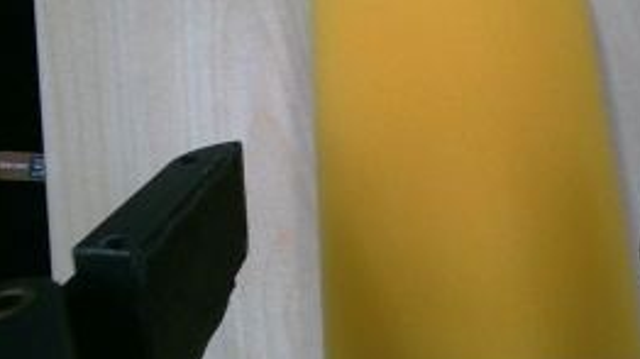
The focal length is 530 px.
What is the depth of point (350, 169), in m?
0.122
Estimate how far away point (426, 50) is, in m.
0.127
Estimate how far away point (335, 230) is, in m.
0.119
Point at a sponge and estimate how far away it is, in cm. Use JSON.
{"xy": [482, 299], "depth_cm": 11.4}
